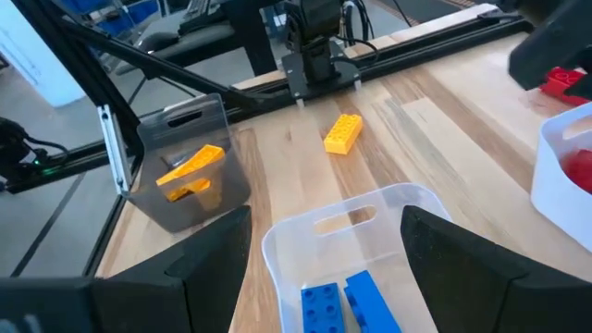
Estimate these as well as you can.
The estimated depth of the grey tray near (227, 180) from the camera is 35 cm.
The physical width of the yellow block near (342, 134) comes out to 4 cm.
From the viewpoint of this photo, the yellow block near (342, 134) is 41 cm away.
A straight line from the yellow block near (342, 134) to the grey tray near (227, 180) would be 17 cm long.
